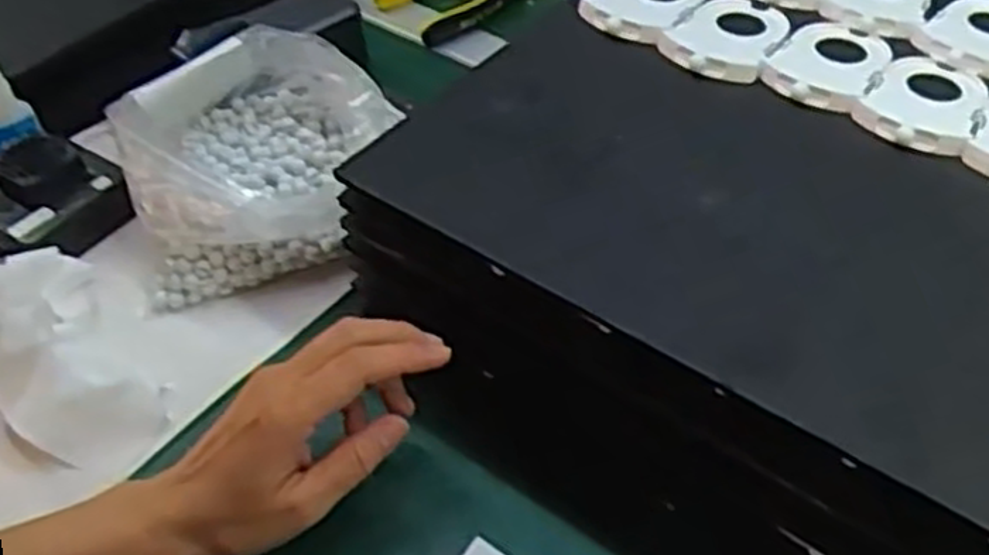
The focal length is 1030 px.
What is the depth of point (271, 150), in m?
0.573
